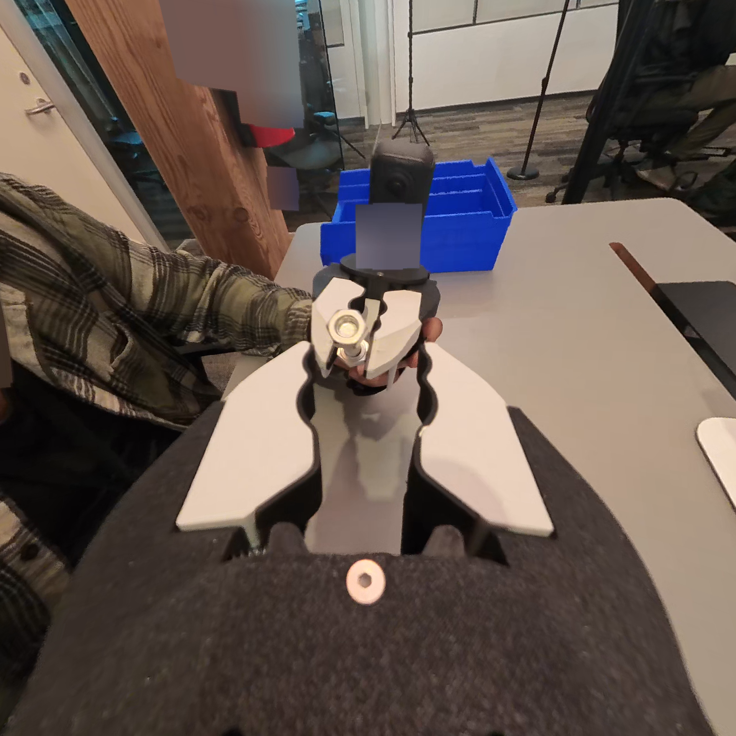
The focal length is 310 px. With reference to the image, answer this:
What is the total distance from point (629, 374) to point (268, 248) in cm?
77.1

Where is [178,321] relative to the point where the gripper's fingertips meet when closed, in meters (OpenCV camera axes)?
(-0.256, -0.054, 0.273)

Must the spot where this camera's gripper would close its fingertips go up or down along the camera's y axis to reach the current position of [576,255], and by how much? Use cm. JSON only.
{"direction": "up", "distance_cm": 17.9}

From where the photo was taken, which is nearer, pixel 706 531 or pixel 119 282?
pixel 706 531

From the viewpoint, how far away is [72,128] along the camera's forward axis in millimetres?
1589

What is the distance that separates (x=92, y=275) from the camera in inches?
12.81

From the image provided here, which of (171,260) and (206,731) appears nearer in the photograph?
(206,731)

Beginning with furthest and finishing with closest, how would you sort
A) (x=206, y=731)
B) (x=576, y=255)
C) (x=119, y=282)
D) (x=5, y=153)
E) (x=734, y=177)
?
(x=734, y=177) → (x=5, y=153) → (x=576, y=255) → (x=119, y=282) → (x=206, y=731)

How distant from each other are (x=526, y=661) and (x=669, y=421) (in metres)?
0.398

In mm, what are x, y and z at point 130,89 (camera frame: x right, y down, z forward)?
(-427, -500, 556)

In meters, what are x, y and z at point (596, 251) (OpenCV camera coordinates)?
(0.382, -0.194, 0.516)

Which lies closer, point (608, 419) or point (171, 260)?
point (608, 419)

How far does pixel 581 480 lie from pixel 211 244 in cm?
89.2

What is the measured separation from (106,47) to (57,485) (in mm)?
702

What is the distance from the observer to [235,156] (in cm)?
64.5

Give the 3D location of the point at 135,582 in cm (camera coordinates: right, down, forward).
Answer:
(-3.9, 3.6, 5.2)

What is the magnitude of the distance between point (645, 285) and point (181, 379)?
0.713 m

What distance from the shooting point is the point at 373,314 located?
247 millimetres

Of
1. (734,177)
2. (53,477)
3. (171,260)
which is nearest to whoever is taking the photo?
(53,477)

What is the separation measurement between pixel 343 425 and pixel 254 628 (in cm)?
31.3

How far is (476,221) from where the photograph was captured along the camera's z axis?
1.440 feet

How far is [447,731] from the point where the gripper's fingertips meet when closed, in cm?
12.0

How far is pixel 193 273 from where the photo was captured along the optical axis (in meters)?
0.411

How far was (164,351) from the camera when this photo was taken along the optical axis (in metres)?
0.423

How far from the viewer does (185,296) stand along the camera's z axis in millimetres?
408

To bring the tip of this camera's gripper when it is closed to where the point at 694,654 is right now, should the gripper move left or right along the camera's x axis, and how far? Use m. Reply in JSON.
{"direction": "right", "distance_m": 0.222}

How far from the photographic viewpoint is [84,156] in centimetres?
166.4
